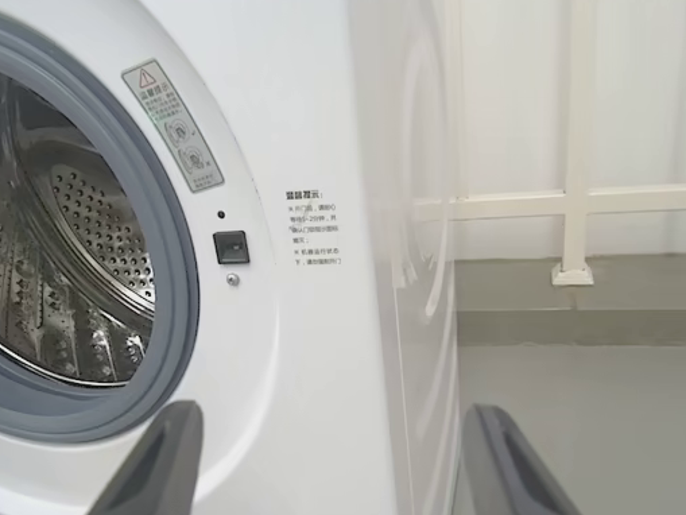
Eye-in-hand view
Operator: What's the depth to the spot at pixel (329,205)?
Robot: 39.9 cm
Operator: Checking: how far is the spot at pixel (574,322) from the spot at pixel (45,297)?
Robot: 92.1 cm
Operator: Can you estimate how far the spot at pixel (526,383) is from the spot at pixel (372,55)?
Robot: 86.8 cm
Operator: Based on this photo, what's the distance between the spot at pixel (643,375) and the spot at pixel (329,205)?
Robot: 91.7 cm
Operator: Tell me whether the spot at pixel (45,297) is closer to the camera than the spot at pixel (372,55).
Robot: no
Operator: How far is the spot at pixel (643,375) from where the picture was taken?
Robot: 111.8 cm
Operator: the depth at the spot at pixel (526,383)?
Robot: 114.5 cm
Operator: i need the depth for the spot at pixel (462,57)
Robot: 130.2 cm
